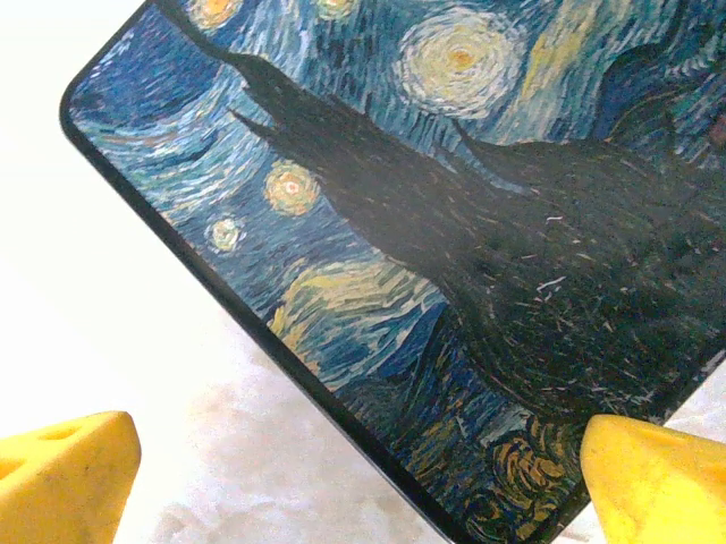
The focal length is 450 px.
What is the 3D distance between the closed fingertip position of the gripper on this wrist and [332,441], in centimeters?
9.9

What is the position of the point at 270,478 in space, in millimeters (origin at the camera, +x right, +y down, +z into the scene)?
(-36, 86, 188)

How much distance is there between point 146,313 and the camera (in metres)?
0.210

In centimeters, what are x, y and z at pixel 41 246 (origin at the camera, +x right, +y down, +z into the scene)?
(-16.2, -1.5, 22.7)

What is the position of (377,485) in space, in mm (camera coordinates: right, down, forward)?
(9, 85, 180)

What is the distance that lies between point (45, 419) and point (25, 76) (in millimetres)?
187

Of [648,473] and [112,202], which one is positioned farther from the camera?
[112,202]

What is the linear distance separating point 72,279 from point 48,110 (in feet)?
0.318

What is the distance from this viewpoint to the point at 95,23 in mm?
243

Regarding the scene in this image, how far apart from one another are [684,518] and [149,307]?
20.7 centimetres

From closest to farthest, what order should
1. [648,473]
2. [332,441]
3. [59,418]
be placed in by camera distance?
1. [648,473]
2. [332,441]
3. [59,418]

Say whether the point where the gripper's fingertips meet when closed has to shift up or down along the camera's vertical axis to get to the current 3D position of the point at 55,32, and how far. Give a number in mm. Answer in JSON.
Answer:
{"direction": "up", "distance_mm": 171}

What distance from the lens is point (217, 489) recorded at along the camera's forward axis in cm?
19.2

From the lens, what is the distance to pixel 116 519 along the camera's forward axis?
0.292ft

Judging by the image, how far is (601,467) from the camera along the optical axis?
8.8cm

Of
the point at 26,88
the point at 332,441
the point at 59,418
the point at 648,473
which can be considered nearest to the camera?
the point at 648,473

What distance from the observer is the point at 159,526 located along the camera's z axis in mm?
194

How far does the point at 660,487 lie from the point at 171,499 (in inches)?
7.49

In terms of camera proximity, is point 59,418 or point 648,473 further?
point 59,418

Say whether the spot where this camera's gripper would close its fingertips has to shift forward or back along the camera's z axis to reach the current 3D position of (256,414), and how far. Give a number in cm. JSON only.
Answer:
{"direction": "forward", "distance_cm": 10.0}

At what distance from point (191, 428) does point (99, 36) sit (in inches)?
8.44

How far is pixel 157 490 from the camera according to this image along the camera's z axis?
196mm

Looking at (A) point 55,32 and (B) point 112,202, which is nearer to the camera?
(B) point 112,202

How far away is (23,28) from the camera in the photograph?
0.252 m

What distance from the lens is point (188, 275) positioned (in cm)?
20.9

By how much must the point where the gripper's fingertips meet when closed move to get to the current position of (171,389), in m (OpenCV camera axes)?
(-0.084, 0.017, 0.109)
